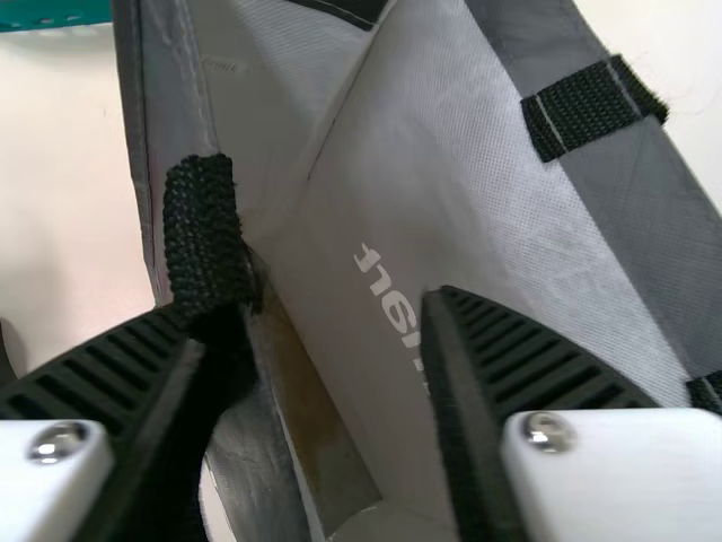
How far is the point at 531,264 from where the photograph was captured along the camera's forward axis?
174 mm

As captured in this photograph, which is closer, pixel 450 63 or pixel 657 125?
pixel 657 125

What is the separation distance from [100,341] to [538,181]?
0.148 m

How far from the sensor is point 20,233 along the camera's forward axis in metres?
0.422

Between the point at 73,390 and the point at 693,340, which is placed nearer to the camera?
the point at 73,390

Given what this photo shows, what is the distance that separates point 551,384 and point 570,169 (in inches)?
4.08

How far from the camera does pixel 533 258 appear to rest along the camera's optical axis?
173mm

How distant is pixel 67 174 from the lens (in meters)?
0.454

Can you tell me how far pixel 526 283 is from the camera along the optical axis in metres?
0.177

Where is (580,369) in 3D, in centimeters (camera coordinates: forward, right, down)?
(8.1, 4.0, 1.8)

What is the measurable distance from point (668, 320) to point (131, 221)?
1.542 feet

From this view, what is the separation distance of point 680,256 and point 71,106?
0.564m

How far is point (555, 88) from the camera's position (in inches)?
6.00

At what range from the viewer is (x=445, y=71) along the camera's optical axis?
0.584 feet

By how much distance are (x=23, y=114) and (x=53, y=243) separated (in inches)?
5.85

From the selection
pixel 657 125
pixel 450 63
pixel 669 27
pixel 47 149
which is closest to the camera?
pixel 657 125

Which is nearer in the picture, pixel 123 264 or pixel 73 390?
pixel 73 390

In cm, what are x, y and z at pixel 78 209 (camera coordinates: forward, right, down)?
(44.7, -28.8, -6.2)

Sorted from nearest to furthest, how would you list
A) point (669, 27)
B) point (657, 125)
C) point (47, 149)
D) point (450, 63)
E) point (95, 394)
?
point (95, 394)
point (657, 125)
point (450, 63)
point (669, 27)
point (47, 149)

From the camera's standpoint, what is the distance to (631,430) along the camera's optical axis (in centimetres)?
6.2

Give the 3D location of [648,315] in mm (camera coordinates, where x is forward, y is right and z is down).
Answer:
(153, 99, 16)

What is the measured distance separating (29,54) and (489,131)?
546mm

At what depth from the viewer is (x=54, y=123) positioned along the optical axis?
0.466 m
